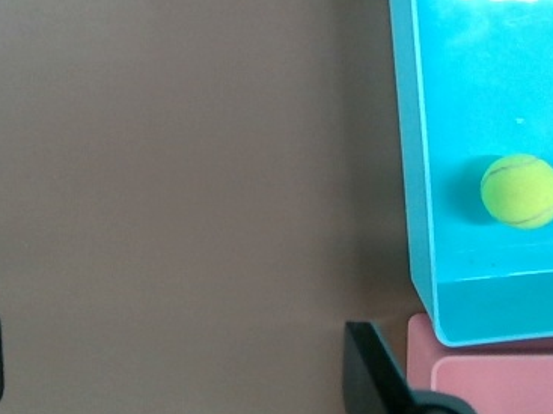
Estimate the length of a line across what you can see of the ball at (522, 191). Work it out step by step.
Actual size ≈ 6.5 cm
Edge pixels: (522, 154), (522, 229)
Size in the image = 229 - 154 = 75 px
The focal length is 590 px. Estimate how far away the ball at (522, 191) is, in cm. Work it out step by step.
Depth = focal length · actual size / size in the image = 590 · 6.5 / 75 = 51.1 cm
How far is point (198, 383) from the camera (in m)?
0.586
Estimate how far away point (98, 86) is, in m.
0.553
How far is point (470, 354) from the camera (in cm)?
47.7
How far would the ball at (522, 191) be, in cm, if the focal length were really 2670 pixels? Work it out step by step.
Depth = focal length · actual size / size in the image = 2670 · 6.5 / 75 = 231.4 cm
